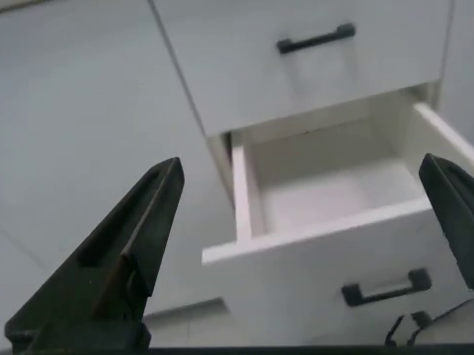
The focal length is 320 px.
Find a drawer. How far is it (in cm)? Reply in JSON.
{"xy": [255, 85], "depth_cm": 45.6}
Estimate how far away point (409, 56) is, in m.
0.461
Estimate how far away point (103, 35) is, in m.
0.388
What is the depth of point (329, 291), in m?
0.379
